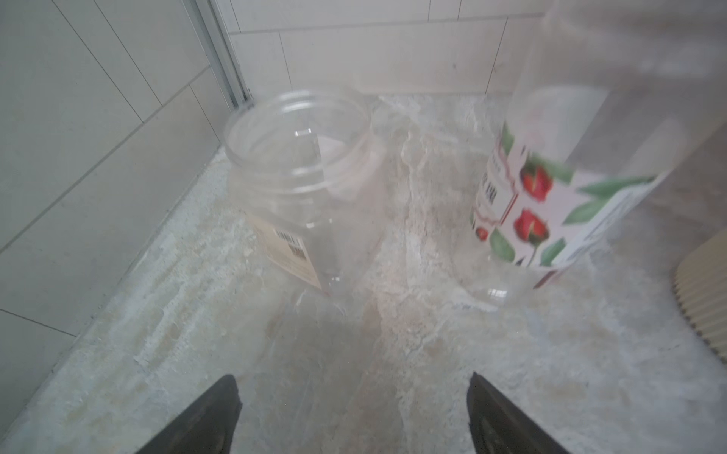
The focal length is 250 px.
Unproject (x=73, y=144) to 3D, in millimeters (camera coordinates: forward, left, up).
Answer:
(217, 239, 76)

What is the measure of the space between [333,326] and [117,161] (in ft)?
0.87

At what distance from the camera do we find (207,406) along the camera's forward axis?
2.97 inches

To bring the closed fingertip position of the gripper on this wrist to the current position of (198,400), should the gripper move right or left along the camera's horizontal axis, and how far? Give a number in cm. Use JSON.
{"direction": "left", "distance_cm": 4.8}

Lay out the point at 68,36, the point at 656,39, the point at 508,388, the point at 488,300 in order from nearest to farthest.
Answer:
1. the point at 656,39
2. the point at 508,388
3. the point at 488,300
4. the point at 68,36

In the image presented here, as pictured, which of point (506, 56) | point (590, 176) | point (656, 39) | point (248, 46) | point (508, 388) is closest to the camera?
point (656, 39)

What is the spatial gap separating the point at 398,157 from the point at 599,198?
0.677 ft

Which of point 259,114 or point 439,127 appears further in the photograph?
point 439,127

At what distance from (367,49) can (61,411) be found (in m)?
0.47

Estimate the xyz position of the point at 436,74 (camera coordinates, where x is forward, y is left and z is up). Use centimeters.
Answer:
(37.5, -12.3, 22.6)

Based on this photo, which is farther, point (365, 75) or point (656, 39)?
point (365, 75)

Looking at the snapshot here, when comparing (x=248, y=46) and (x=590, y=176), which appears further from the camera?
(x=248, y=46)

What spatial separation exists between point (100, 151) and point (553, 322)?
397 millimetres

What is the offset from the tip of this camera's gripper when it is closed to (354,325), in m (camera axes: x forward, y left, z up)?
(0.085, -0.001, -0.007)

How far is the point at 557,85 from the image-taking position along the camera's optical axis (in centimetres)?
8.9

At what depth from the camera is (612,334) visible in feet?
0.53

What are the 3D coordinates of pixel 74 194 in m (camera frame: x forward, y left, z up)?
(0.219, 0.240, 0.036)

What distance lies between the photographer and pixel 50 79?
202 mm

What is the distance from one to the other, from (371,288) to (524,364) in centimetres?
10.6

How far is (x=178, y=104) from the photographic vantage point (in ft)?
1.05

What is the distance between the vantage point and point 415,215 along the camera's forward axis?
0.769ft

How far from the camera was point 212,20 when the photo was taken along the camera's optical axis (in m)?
0.35

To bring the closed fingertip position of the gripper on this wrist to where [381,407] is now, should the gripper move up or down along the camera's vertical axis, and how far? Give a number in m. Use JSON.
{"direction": "down", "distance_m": 0.043}

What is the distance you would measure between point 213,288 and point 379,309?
5.38 inches

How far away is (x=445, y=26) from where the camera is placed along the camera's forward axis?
1.098ft

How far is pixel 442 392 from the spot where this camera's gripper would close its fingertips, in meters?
0.09

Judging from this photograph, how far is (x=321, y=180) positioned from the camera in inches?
5.04
